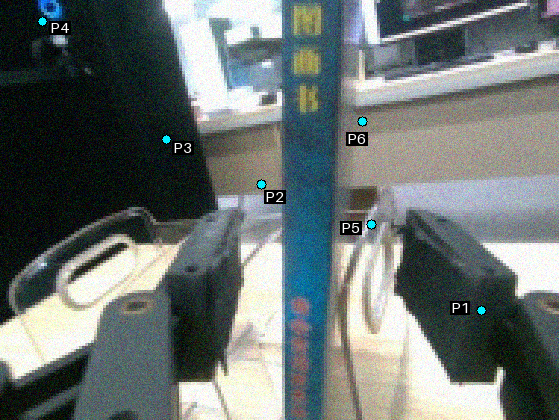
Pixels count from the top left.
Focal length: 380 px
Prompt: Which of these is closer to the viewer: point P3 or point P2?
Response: Point P3.

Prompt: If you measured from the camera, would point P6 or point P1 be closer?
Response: Point P1.

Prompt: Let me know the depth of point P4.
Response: 52.3 inches.

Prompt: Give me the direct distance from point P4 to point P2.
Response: 41.8 inches.

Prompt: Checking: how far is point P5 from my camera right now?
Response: 7.8 inches.

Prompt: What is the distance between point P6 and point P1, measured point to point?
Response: 60.8 inches.

